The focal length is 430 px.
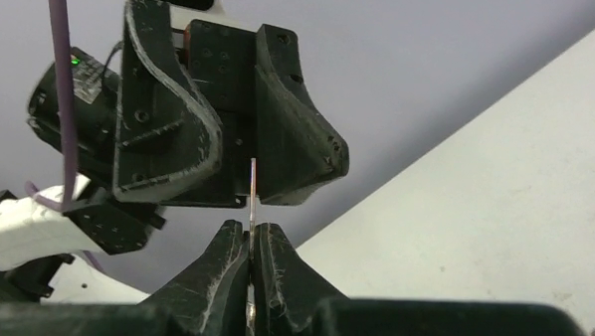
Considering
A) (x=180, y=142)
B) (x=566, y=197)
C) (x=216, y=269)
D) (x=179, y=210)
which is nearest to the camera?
(x=216, y=269)

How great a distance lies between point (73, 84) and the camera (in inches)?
10.11

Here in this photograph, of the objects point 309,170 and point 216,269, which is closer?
point 216,269

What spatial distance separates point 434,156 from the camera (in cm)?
74.6

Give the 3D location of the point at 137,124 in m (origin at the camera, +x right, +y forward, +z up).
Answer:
(-0.074, 0.194, 0.020)

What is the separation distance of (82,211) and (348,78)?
50.2cm

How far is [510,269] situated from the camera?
1.696 feet

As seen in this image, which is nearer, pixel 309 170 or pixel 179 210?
pixel 309 170

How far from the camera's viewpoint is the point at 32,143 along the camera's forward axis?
2.163 feet

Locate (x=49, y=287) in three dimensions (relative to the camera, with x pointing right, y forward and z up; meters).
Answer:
(-0.287, 0.471, -0.139)

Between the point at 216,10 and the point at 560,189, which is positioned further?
the point at 560,189

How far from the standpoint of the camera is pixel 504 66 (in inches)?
30.03

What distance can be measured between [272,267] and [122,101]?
132mm

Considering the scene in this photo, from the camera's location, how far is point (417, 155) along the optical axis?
0.809 m

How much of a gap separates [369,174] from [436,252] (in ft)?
0.778

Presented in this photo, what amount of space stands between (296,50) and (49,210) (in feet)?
0.883

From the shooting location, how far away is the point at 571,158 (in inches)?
22.75

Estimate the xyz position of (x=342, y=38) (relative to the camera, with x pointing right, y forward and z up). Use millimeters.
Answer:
(69, 688, 203)

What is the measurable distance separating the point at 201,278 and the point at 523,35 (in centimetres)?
79.8

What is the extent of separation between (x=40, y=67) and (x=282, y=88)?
1.851 feet

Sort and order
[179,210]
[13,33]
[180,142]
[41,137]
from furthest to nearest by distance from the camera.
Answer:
[179,210] → [13,33] → [41,137] → [180,142]

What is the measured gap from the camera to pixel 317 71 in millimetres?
704

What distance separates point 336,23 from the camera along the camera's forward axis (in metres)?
0.676
